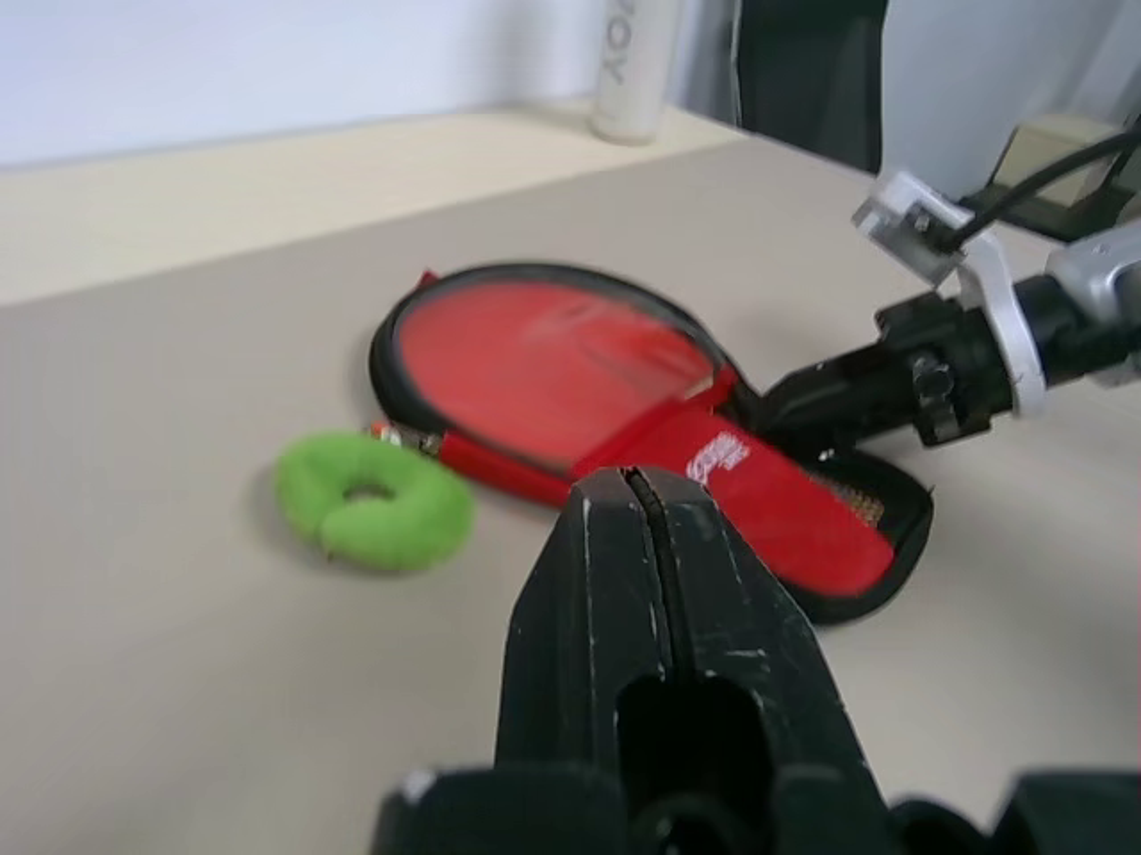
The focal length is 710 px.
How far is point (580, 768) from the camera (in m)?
0.052
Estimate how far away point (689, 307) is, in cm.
47.2
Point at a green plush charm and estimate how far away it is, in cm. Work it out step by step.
Pixel: (362, 497)
Edge pixels: (275, 478), (471, 525)
Apparent span = √((471 − 275)² + (525 − 478)²) = 202 px
Actual span ≈ 7.5 cm
Depth = focal length × actual span ÷ apparent span = 710 × 7.5 ÷ 202 = 26.4 cm
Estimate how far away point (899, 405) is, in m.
0.301
